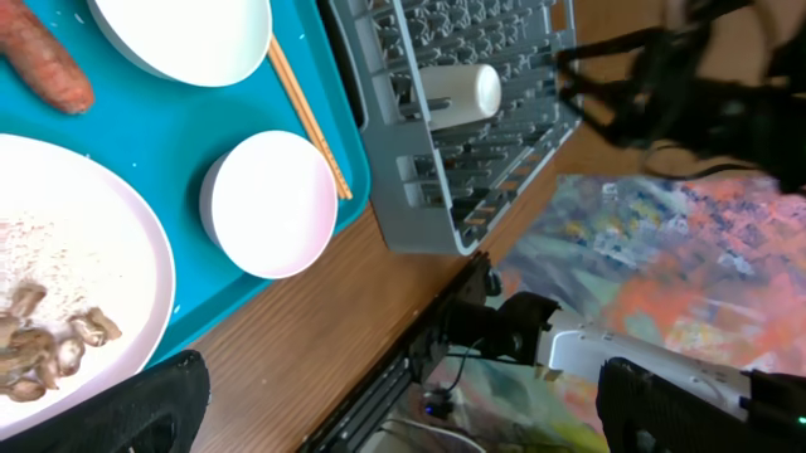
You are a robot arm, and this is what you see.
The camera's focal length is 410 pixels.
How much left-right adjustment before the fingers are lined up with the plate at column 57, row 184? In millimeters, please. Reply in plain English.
Relative to the jaws, the side-to-side position of the plate at column 57, row 184 is 215 mm left.
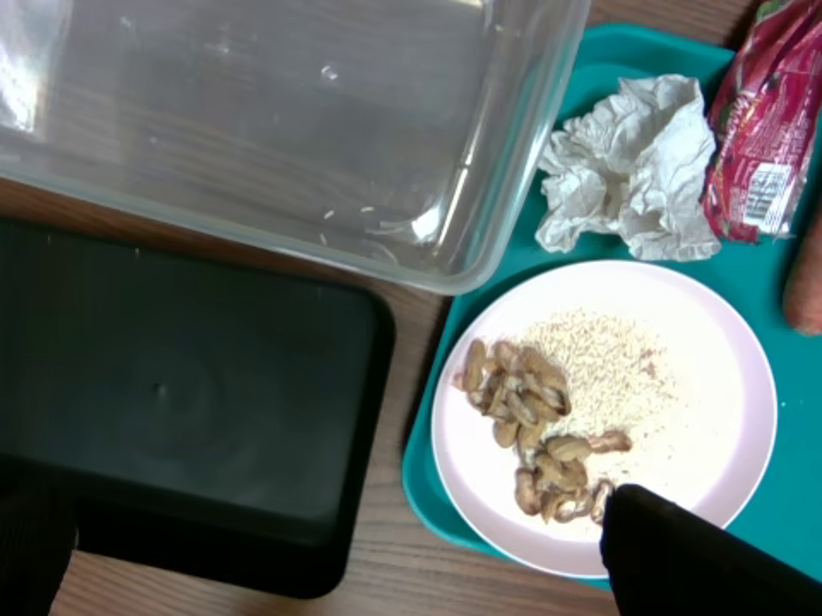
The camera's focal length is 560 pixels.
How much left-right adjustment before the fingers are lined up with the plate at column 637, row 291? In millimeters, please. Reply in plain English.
Relative to the jaws, the side-to-side position of the plate at column 637, row 291 is 163 mm right.
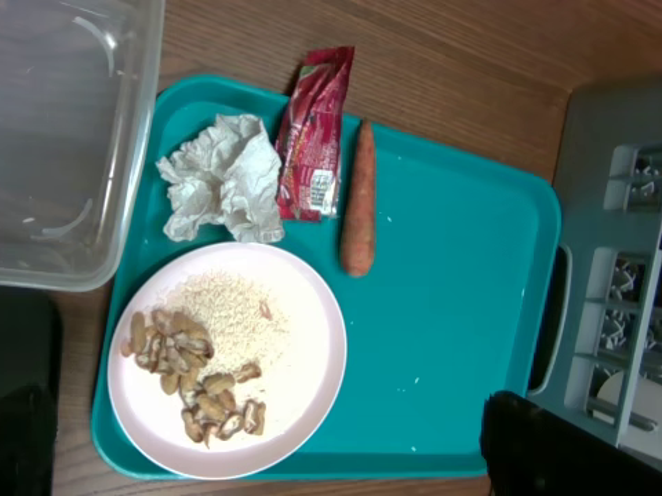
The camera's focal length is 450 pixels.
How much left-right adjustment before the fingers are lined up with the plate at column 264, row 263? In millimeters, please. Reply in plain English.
Relative to the jaws, the side-to-side position of the plate at column 264, row 263 is 5 mm left.
